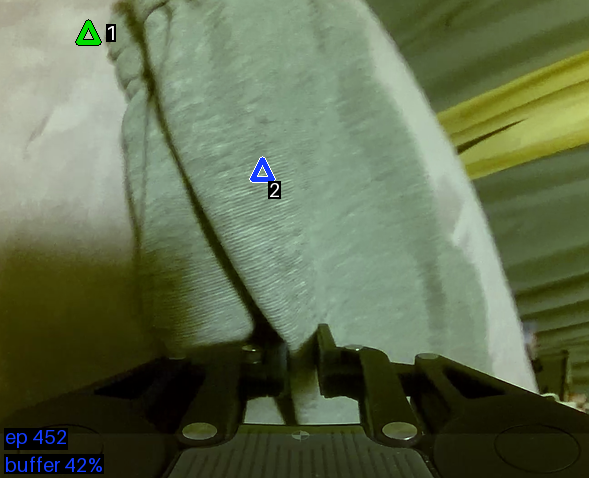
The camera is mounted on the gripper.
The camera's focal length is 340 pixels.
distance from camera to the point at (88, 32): 0.129 m
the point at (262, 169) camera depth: 0.124 m
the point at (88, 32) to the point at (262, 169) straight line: 0.129 m
